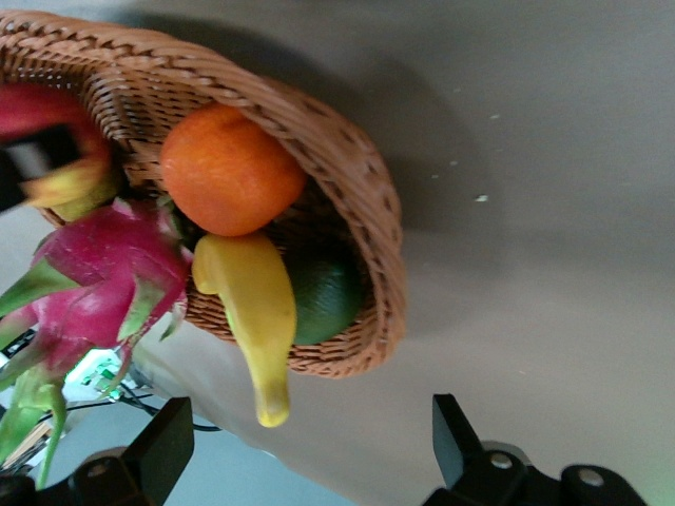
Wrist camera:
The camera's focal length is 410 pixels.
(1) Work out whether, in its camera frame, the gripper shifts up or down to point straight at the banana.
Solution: Up
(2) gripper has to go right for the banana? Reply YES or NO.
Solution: NO
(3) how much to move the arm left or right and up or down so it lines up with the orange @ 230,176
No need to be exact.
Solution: Left by 4 cm / up by 9 cm
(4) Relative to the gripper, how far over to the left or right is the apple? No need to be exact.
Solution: Left by 18 cm
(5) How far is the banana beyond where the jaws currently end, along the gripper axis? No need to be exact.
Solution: ~6 cm
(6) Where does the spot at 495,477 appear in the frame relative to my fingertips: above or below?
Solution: Below
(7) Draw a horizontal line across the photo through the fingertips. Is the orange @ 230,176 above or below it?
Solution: Above
